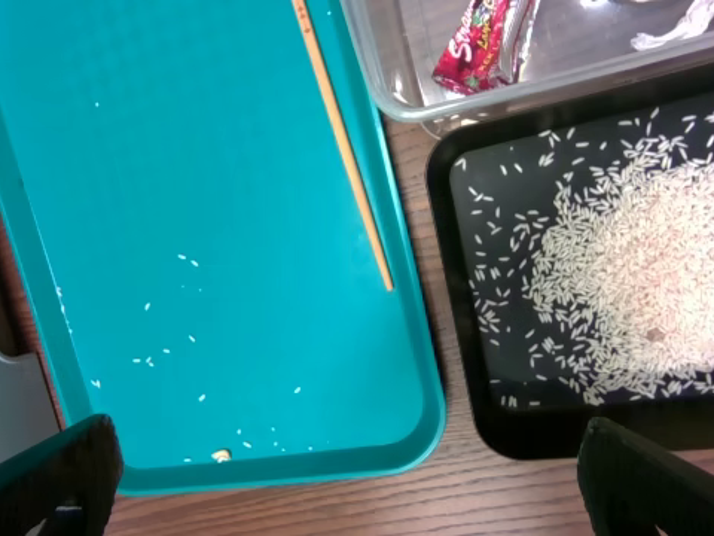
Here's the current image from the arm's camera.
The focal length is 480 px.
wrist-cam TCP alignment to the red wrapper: 2.6 inches right, 2.3 inches up.
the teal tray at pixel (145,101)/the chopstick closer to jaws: The chopstick.
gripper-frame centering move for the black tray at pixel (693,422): 7.6 inches right, 4.7 inches down.
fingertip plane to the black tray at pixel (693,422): 5.4 inches.
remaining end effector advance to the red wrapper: 8.3 inches.
